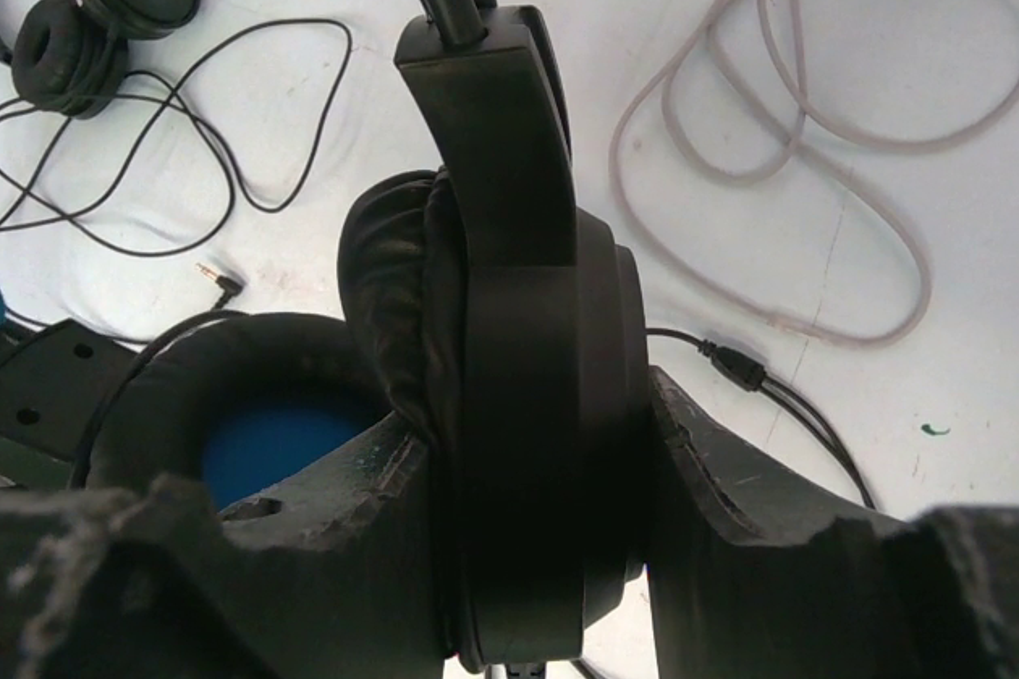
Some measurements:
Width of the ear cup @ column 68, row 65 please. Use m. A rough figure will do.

0.06 metres

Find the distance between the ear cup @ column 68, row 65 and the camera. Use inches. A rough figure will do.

15 inches

